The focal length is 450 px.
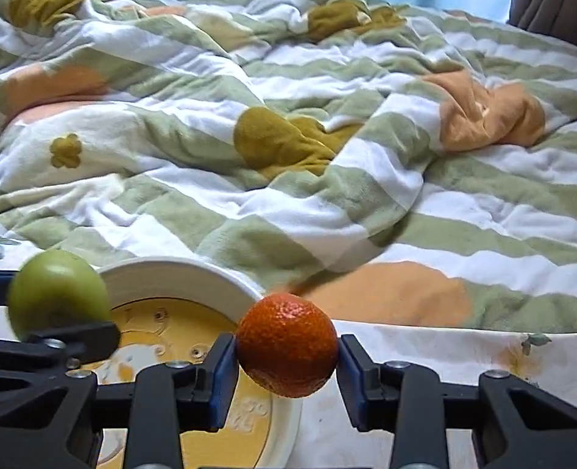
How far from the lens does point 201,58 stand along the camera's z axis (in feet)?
2.627

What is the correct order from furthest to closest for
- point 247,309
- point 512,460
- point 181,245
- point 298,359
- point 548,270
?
point 181,245, point 548,270, point 247,309, point 298,359, point 512,460

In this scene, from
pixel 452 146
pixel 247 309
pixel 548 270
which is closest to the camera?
pixel 247 309

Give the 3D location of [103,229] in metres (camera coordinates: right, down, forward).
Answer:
(-0.263, -0.008, 0.610)

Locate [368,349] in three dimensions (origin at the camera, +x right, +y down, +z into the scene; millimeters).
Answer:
(56, 80, 307)

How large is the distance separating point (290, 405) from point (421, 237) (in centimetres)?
38.6

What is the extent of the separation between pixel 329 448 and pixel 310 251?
0.282m

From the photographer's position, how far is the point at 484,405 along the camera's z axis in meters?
0.082

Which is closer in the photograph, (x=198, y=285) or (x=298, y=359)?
(x=298, y=359)

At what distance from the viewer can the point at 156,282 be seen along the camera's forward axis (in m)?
0.309

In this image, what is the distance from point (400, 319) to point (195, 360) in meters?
0.236

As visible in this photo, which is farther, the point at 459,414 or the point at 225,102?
the point at 225,102

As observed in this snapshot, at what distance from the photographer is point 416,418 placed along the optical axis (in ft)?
0.246

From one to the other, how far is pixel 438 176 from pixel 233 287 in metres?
0.460

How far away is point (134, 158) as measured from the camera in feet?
2.239

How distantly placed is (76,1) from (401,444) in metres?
1.064

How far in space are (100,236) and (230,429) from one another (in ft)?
1.401

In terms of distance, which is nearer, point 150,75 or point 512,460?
point 512,460

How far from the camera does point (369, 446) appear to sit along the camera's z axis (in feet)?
0.820

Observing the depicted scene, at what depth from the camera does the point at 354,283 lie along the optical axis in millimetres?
499

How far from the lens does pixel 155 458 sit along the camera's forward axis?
6.2 centimetres

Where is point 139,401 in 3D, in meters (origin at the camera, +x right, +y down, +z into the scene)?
(-0.029, 0.032, 0.081)

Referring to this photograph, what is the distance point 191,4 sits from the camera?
1009 mm
